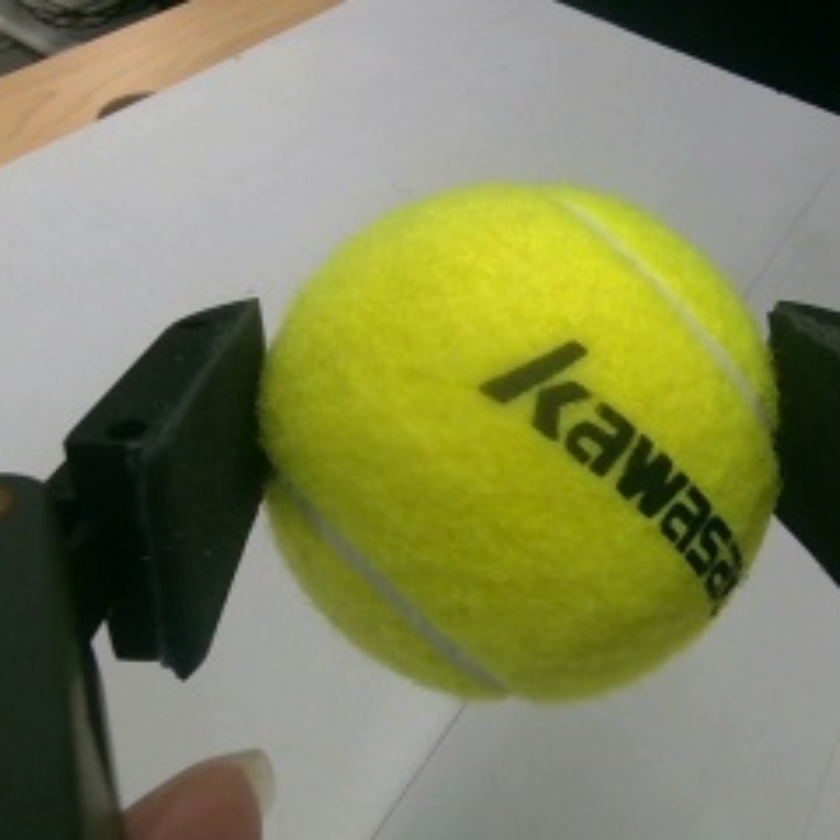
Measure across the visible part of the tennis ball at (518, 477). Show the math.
Actual size ~ 5.3 cm
Edges: (518, 183), (518, 694)
Apparent size = 694 - 183 = 511 px
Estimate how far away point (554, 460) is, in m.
0.066
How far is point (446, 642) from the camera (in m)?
0.074
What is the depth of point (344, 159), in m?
0.366
